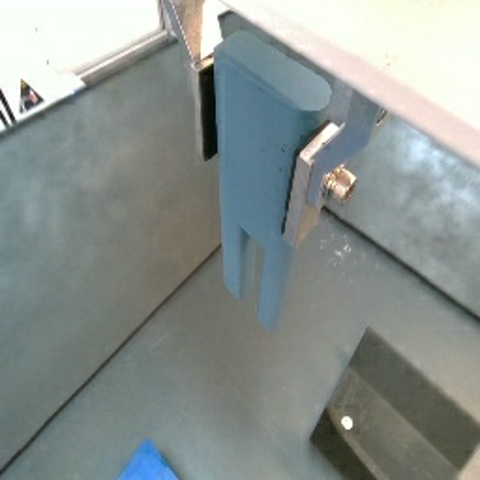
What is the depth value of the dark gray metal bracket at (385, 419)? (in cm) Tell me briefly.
About 30.5 centimeters.
